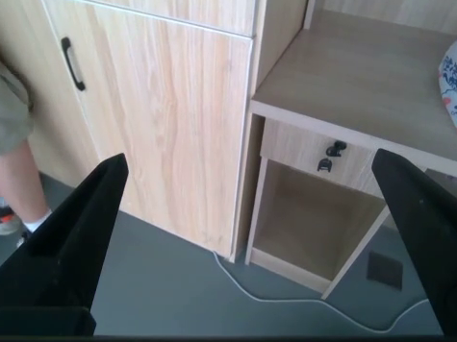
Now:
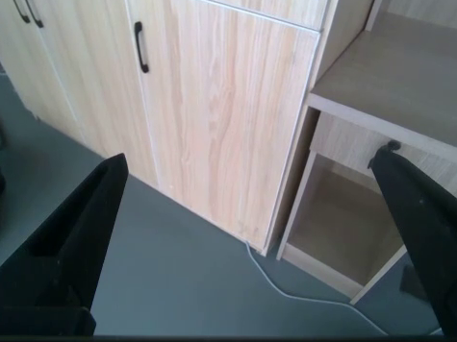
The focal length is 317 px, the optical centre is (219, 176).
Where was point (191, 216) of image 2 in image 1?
[155, 231]
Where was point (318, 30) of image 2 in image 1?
[250, 36]
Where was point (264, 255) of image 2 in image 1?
[232, 261]
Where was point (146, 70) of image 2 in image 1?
[82, 88]
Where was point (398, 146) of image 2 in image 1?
[344, 146]
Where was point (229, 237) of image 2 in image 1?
[195, 248]
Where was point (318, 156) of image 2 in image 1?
[270, 161]
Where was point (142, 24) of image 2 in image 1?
[70, 40]
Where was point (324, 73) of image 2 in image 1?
[265, 78]
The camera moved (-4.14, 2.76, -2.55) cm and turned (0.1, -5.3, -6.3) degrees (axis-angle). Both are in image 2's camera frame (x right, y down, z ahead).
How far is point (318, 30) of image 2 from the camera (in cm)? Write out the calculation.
Match in image 1: (250, 36)
Lens distortion: small
Corrected for the turn = (250, 36) rotated by (-0.1, 5.3, 6.3) degrees = (295, 40)
Parallax in x = 295 − 318 = -23 px
Pixels from centre = 295 − 219 = 76 px
Depth = (focal length × move right − pixels from centre × move ahead) ÷ parallax = (317 × (-4.14) − 76 × (-2.55)) ÷ (-23) = (-1312.38 − (-193.8)) ÷ (-23) = -1118.58 ÷ (-23) = 48.6 cm
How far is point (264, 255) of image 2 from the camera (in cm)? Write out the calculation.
Match in image 1: (232, 261)
Lens distortion: small
Corrected for the turn = (232, 261) rotated by (-0.1, 5.3, 6.3) degrees = (252, 265)
Parallax in x = 252 − 264 = -12 px
Pixels from centre = 252 − 219 = 33 px
Depth = (focal length × move right − pixels from centre × move ahead) ÷ parallax = (317 × (-4.14) − 33 × (-2.55)) ÷ (-12) = (-1312.38 − (-84.15)) ÷ (-12) = -1228.23 ÷ (-12) = 102.4 cm
